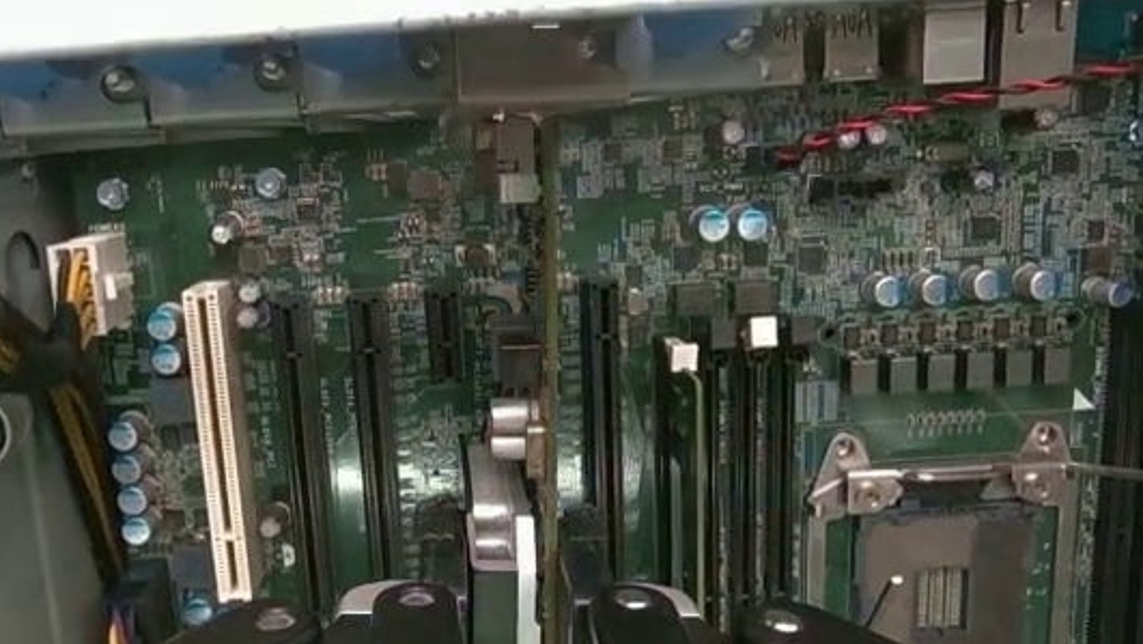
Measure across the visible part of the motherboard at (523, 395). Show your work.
Physical size ~ 27.4 cm
Endpoints: (111, 428), (1124, 347)
Apparent size = sqrt((1124 - 111)**2 + (428 - 347)**2) = 1016 px
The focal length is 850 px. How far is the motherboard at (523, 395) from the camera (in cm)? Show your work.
Distance from the camera = focal length * physical size / apparent size = 850 * 27.4 / 1016 = 22.9 cm
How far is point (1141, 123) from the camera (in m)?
0.218
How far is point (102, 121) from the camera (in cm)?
11.2
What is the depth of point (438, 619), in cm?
10.0
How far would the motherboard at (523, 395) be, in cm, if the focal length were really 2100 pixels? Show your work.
Distance from the camera = focal length * physical size / apparent size = 2100 * 27.4 / 1016 = 56.6 cm
